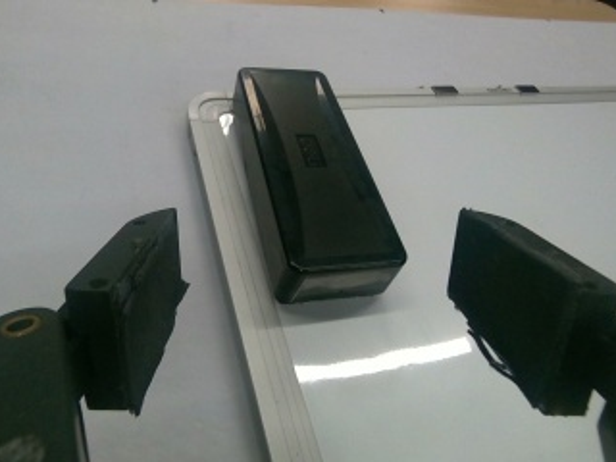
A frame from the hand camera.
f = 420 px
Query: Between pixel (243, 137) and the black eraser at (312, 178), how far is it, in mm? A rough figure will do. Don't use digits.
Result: fifty-two millimetres
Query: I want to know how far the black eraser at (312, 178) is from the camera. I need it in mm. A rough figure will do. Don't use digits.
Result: one hundred eighty millimetres
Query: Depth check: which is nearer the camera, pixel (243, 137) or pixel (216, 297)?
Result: pixel (216, 297)
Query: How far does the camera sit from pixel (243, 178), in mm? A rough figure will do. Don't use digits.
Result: two hundred ten millimetres
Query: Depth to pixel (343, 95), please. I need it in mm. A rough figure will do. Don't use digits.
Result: two hundred sixty-seven millimetres
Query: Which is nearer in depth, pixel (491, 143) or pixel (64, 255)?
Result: pixel (64, 255)
